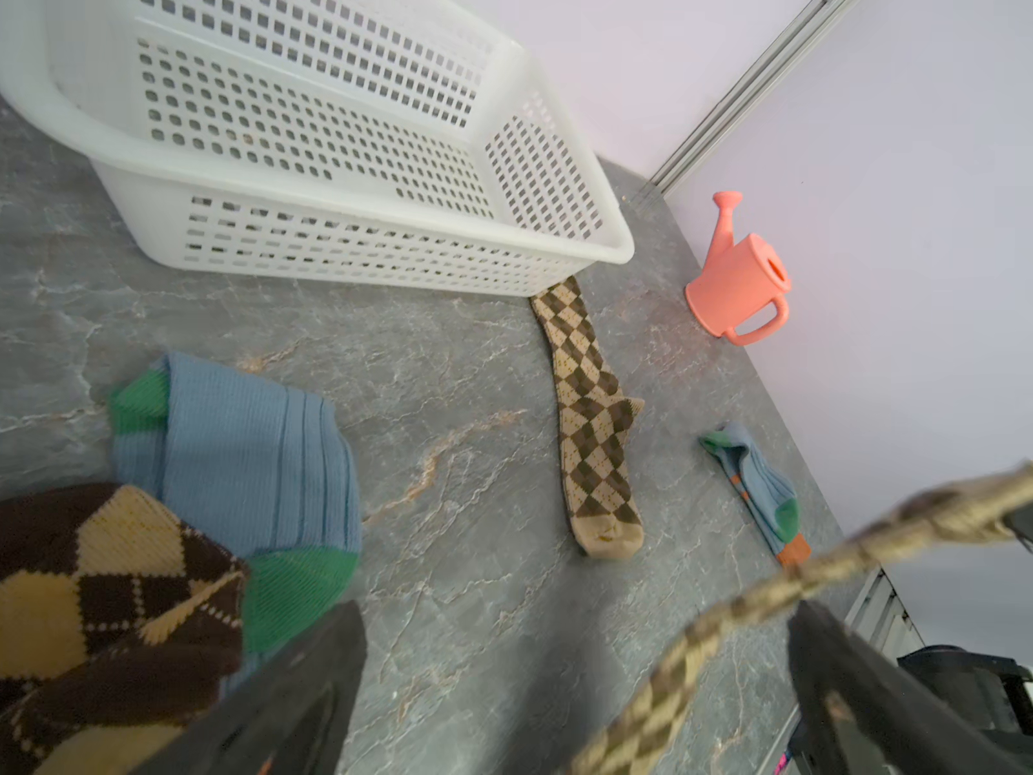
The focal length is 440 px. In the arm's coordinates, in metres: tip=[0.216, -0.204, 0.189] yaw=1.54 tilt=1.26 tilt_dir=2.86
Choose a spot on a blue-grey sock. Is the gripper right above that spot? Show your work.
Blue-grey sock: pixel (241, 449)
Spot straight below the gripper: (333, 706)
Gap right in the image ~ -0.078 m
Gap up in the image ~ 0.087 m
Image right, in the arm's axes = (cos(yaw), sin(yaw)) = (cos(1.54), sin(1.54)) = (0.031, 1.000)
Image up, in the arm's axes = (-sin(yaw), cos(yaw)) = (-1.000, 0.031)
Move = gap right * image right + gap up * image up = -0.078 * (0.031, 1.000) + 0.087 * (-1.000, 0.031) = (-0.089, -0.075) m
New position = tip + move = (0.216, -0.204) + (-0.089, -0.075) = (0.127, -0.279) m
Distance to move = sqrt((-0.089)**2 + (-0.075)**2) = 0.116 m
Lined up (within 0.02 m)? 0.116 >= 0.02, so no
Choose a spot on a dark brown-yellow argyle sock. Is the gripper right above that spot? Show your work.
Dark brown-yellow argyle sock: pixel (82, 597)
Spot straight below the gripper: (333, 706)
Gap right in the image ~ -0.101 m
Gap up in the image ~ 0.024 m
Image right, in the arm's axes = (cos(yaw), sin(yaw)) = (cos(1.54), sin(1.54)) = (0.031, 1.000)
Image up, in the arm's axes = (-sin(yaw), cos(yaw)) = (-1.000, 0.031)
Move = gap right * image right + gap up * image up = -0.101 * (0.031, 1.000) + 0.024 * (-1.000, 0.031) = (-0.027, -0.100) m
New position = tip + move = (0.216, -0.204) + (-0.027, -0.100) = (0.189, -0.304) m
Distance to move = sqrt((-0.027)**2 + (-0.100)**2) = 0.104 m
Lined up (within 0.02 m)? 0.104 >= 0.02, so no
